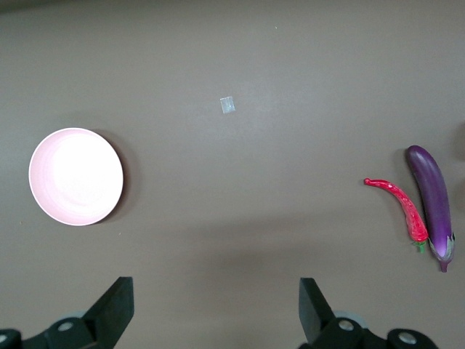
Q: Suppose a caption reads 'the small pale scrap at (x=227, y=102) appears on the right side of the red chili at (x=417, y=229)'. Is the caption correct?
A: No
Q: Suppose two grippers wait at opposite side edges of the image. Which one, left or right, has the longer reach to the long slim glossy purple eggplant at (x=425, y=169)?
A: Left
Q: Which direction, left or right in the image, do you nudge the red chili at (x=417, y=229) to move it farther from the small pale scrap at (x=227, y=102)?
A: Right
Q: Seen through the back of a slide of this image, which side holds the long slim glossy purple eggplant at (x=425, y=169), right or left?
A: Left
